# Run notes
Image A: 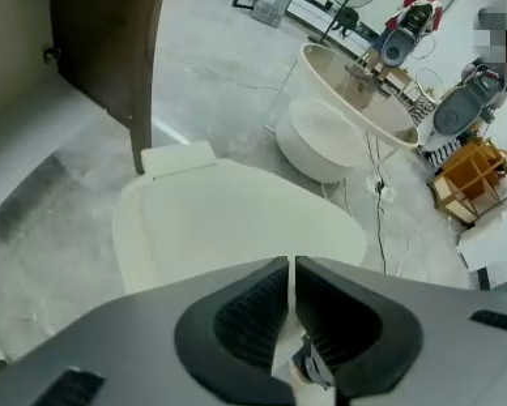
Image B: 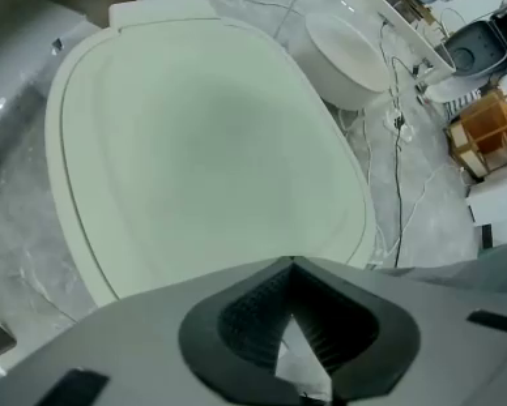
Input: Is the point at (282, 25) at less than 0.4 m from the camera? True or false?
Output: false
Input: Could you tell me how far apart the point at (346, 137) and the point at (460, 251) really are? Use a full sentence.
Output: In the real scene, the point at (346, 137) and the point at (460, 251) are separated by 1.15 m, point to point.
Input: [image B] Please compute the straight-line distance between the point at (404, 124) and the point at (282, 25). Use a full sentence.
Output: In the real scene, the point at (404, 124) and the point at (282, 25) are separated by 0.86 m, point to point.
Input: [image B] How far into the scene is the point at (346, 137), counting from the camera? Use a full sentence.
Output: The point at (346, 137) lies at roughly 0.70 m from the camera.
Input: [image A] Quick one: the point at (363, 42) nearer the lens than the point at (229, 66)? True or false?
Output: false
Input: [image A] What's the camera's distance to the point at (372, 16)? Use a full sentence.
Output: The estimated depth of the point at (372, 16) from the camera is 1.99 m.
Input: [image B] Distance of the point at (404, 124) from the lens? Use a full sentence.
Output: In camera coordinates, the point at (404, 124) has a depth of 0.82 m.
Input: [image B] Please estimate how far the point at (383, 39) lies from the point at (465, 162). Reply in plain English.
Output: Straight-line distance, the point at (383, 39) to the point at (465, 162): 1.36 m.
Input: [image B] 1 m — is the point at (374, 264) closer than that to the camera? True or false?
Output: true
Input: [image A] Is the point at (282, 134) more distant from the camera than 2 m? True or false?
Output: false
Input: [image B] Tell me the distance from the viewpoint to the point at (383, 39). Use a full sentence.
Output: Looking through the camera, the point at (383, 39) is about 1.14 m away.
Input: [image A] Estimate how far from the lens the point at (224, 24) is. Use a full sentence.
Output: The point at (224, 24) sits 1.43 m from the camera.
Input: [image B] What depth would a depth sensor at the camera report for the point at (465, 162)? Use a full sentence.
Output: The point at (465, 162) has a depth from the camera of 1.05 m.
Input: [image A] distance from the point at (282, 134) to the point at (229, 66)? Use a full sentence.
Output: The estimated distance from the point at (229, 66) to the point at (282, 134) is 0.74 m.
